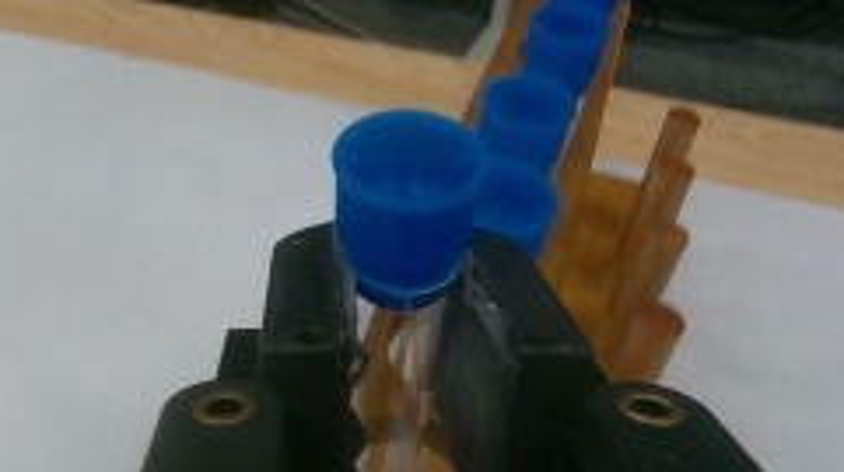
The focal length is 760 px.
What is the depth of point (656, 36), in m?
1.704
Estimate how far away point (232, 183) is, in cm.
31.9
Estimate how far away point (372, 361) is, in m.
0.085
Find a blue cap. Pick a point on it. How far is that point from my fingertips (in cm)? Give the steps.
Where the fingertips would meet: at (377, 294), depth: about 11.2 cm
Blue cap: at (407, 155), depth: about 7.7 cm
Forward = object depth - fingertip depth = 7.7 - 11.2 = -3.5 cm
Right of the fingertips: about 0.0 cm
Down from the fingertips: about -1.6 cm
Total distance = sqrt(forward^2 + right^2 + down^2) = sqrt((-3.5)^2 + 0.0^2 + (-1.6)^2) = 3.8 cm
